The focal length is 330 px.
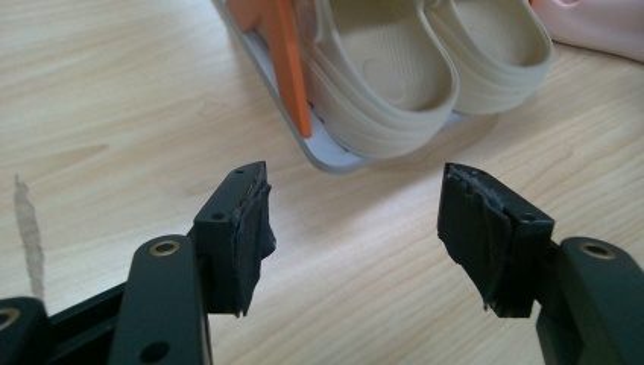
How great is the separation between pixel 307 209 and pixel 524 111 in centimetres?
22.4

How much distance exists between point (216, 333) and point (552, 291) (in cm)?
17.1

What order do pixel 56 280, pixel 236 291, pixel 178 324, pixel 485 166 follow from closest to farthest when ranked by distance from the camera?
1. pixel 178 324
2. pixel 236 291
3. pixel 56 280
4. pixel 485 166

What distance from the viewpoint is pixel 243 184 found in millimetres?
89

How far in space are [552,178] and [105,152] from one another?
0.34 meters

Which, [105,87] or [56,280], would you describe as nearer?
[56,280]

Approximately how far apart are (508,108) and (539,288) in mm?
223

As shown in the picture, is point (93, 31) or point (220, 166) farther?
point (93, 31)

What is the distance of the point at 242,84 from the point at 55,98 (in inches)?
5.06

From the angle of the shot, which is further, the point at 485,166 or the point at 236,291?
the point at 485,166

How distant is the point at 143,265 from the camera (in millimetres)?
64

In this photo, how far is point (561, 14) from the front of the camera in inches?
12.59

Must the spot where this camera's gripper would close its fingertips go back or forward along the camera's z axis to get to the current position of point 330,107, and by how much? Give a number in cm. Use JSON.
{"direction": "forward", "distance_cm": 10.9}

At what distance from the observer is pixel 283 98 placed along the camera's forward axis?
0.779ft

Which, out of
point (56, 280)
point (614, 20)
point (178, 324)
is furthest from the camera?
point (614, 20)

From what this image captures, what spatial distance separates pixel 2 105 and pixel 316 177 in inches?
8.51

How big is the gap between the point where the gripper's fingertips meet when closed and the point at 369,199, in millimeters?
128

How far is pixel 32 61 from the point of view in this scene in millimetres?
237

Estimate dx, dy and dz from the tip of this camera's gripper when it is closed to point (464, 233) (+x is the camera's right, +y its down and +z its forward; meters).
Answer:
(0.030, 0.012, -0.020)

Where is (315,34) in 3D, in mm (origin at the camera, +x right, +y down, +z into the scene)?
(-4, -93, 206)

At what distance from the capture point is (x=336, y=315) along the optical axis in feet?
0.66

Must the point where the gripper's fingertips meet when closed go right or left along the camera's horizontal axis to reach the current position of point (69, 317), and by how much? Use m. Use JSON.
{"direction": "left", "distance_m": 0.056}

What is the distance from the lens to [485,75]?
0.23 m

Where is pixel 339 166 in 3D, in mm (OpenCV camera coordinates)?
(12, -11, 232)

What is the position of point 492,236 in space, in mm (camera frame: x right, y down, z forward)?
(41, 13, 79)

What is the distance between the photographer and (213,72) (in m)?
0.26

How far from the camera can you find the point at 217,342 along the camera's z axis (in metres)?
0.18
